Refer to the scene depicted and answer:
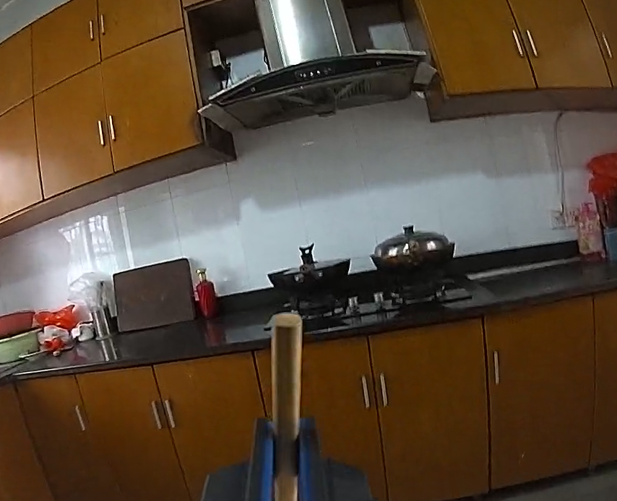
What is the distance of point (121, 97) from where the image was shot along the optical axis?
1.660 metres

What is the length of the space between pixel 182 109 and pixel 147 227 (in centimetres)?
69.3

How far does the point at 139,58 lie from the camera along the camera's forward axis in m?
1.643

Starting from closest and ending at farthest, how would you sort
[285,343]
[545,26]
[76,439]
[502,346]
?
[285,343] → [502,346] → [545,26] → [76,439]

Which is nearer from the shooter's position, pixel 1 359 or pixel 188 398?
pixel 188 398

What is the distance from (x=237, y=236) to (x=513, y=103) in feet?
4.430

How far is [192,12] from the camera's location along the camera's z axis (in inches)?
64.53

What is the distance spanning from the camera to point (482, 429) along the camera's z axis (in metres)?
1.336

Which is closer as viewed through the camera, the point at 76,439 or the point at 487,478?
the point at 487,478

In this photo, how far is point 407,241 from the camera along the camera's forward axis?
1.564 meters

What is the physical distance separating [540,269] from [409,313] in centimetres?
72.7

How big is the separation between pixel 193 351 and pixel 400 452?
798 millimetres

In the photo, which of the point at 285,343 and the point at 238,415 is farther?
the point at 238,415

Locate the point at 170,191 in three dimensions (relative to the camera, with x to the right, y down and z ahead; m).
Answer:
(-0.655, -0.296, 2.052)

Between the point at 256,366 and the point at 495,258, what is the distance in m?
1.139

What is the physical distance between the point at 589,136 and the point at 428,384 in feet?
4.739

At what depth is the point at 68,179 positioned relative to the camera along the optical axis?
5.623 feet

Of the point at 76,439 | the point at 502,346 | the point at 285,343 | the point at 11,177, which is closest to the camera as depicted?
the point at 285,343

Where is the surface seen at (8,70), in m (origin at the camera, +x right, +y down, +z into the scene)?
(-1.479, -0.992, 1.748)

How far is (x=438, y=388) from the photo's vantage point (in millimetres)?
1349

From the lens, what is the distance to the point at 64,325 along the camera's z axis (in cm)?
202.5

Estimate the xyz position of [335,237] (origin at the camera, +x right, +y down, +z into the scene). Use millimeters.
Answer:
(118, -60, 1944)

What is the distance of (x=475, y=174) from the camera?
6.094 ft
